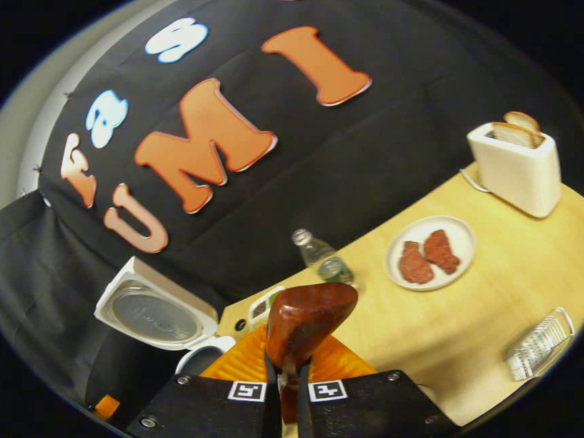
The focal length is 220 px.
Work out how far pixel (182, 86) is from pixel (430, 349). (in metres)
Approximately 0.831 meters.

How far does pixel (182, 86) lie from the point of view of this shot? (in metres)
Approximately 0.422 meters.

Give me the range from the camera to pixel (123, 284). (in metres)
Approximately 0.254 meters.

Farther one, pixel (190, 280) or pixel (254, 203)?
Pixel (190, 280).

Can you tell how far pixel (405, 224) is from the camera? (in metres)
Approximately 0.512 meters.

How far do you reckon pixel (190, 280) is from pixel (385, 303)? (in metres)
Approximately 0.661 meters.

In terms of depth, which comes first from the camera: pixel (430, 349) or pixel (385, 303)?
Pixel (430, 349).

